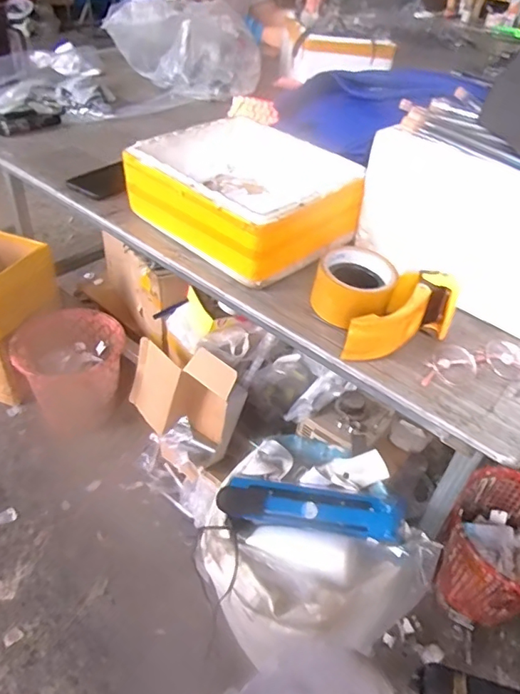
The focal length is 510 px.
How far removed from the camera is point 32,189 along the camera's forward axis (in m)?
2.06

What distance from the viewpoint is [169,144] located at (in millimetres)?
756

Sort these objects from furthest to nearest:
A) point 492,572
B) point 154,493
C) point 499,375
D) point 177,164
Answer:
point 154,493 > point 492,572 > point 177,164 > point 499,375

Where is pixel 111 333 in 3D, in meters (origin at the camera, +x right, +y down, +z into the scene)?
(-0.423, -0.040, 1.456)

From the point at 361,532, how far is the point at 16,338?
1.02 meters

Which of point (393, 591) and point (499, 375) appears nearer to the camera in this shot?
point (499, 375)

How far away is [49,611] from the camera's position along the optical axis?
1.08 metres

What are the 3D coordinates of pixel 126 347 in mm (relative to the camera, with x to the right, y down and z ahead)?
(-369, 1, 1412)

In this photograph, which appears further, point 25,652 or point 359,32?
point 359,32

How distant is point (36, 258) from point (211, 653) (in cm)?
102.4

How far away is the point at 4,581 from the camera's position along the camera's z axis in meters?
1.12

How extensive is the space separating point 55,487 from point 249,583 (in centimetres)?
74.2

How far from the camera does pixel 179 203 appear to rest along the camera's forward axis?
669 mm

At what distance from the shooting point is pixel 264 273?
638mm

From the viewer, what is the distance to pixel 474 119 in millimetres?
629

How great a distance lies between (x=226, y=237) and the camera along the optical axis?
2.070ft

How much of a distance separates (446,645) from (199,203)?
105.7cm

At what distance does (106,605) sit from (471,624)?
0.80 m

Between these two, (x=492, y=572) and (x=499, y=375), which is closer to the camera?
(x=499, y=375)

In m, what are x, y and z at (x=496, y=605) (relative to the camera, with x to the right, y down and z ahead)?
(0.490, 0.534, 1.056)

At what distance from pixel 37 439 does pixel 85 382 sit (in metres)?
0.21

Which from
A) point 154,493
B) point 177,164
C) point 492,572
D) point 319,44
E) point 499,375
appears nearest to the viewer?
point 499,375

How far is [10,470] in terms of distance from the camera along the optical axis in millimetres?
1322
